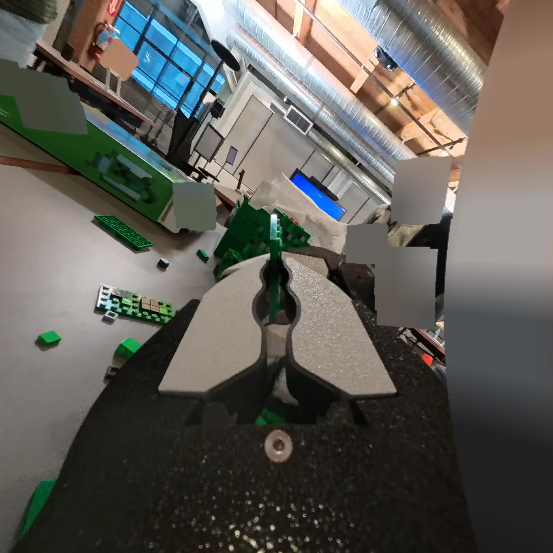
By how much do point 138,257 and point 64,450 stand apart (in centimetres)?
21.7

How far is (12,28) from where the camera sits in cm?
42.5

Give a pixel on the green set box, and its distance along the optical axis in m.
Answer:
[112,158], 0.375 m

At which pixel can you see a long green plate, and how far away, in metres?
(123, 231), 0.306 metres

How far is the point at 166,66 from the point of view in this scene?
176.97 inches

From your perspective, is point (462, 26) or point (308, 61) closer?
point (462, 26)

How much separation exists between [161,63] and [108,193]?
5832 mm

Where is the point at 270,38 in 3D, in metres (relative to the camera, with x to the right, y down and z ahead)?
(-0.088, -3.718, 3.827)

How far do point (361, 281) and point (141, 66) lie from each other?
6191 millimetres

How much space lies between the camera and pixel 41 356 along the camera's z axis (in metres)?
0.138

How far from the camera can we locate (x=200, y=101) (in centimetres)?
270.9

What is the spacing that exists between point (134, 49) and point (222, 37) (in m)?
1.567

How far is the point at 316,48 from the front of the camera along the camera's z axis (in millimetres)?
4313

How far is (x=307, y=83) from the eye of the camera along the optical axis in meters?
4.140

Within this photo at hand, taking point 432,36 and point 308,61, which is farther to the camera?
point 308,61

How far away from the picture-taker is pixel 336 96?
408.1 cm

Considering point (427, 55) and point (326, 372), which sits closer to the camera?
point (326, 372)

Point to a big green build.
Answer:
(252, 236)

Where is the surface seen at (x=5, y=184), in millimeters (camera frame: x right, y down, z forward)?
(-272, -91, 243)

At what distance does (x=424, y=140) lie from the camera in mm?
4301
